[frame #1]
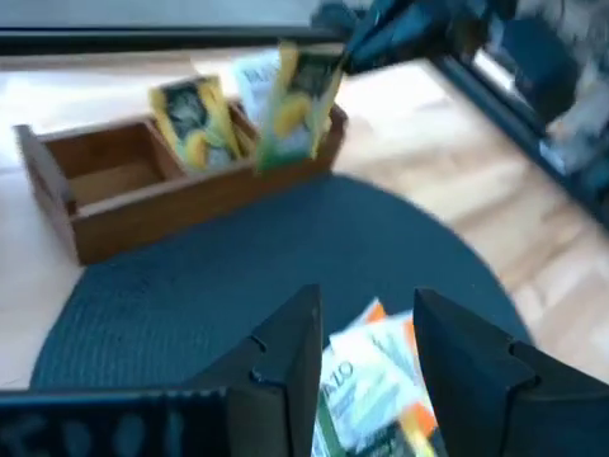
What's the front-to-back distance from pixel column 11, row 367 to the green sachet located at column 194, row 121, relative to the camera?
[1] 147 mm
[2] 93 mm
2
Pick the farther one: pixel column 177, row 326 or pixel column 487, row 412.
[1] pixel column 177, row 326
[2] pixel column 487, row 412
1
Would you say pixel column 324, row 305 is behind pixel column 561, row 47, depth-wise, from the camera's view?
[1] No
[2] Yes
2
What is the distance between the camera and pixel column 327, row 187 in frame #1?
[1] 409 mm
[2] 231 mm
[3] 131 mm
1
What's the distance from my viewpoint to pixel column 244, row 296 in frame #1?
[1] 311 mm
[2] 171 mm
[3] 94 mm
1
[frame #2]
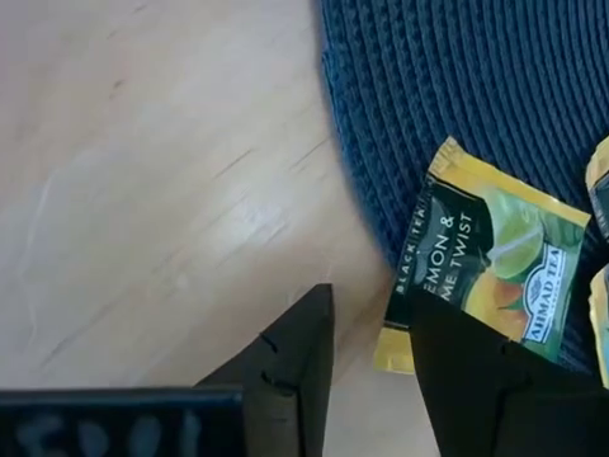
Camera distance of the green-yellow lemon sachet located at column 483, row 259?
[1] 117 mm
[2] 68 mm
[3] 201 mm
1
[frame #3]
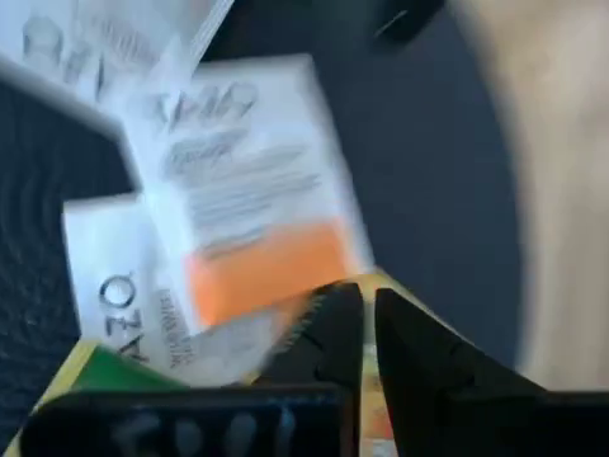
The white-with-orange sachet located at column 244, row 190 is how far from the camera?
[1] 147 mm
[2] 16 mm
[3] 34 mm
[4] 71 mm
1
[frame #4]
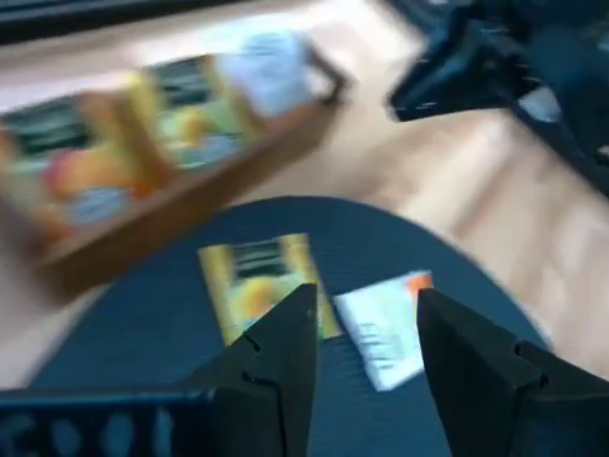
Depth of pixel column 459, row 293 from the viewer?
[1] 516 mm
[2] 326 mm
2
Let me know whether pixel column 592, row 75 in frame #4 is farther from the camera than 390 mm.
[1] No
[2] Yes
1
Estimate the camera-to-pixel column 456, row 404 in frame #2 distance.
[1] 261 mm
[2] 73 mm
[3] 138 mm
2
